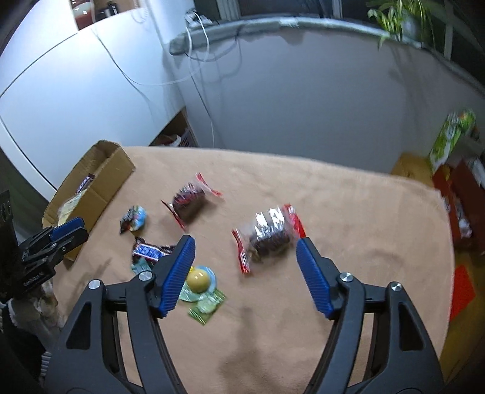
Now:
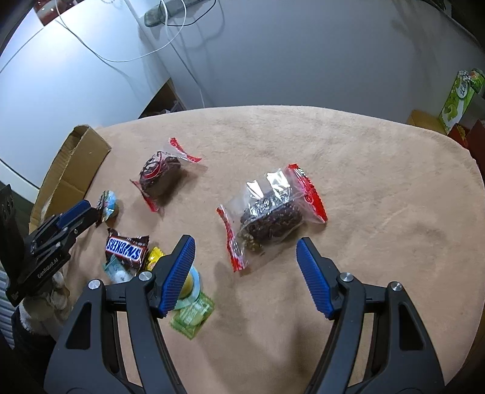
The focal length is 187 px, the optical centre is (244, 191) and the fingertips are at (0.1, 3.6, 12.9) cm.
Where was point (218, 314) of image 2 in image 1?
[227, 305]
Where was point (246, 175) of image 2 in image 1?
[254, 208]
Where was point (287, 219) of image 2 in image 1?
[281, 240]
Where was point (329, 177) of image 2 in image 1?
[312, 214]
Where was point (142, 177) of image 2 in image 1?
[176, 201]
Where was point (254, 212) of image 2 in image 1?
[260, 234]
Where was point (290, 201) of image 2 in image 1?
[283, 229]
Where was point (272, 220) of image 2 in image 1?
[271, 240]
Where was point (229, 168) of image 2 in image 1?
[241, 202]
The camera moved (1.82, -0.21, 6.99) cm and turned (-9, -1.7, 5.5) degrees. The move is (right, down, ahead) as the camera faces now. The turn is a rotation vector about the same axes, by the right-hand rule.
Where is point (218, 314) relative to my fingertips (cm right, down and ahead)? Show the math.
In image 1: (227, 305)
Lens distortion: large, but it has little effect on this depth
Corrected for the turn = (227, 305) rotated by (9, 1.7, -5.5) degrees = (242, 269)
Parallax in y = 269 - 314 = -45 px
Pixels from centre = 269 - 191 = 78 px
Depth = (focal length · move down - pixels from centre · move ahead) / parallax = (187 · (-0.21) - 78 · 6.99) / (-45) = (-39.27 - 545.22) / (-45) = -584.49 / (-45) = 13.0 cm
Right of the camera ≈ -2.2 cm
Down from the camera ≈ 10.2 cm
Offset = (right, down, depth) - fingertips = (-2.2, 10.2, 13.0) - (0.1, 3.6, 12.9) = (-2.3, 6.6, 0.1) cm
Would closing now pinch that exact spot? no
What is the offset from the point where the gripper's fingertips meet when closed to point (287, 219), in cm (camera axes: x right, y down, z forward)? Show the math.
In image 1: (281, 240)
Lens distortion: too large to triangulate
Depth by eye ≈ 12.5 cm
Right of the camera = (x - centre x) · depth / focal length = (287 - 244) · 12.5 / 187 = 2.9 cm
Down from the camera = (y - centre y) · depth / focal length = (219 - 191) · 12.5 / 187 = 1.9 cm
Offset = (right, down, depth) - fingertips = (2.9, 1.9, 12.5) - (0.1, 3.6, 12.9) = (2.8, -1.7, -0.4) cm
Would closing now pinch that exact spot? no
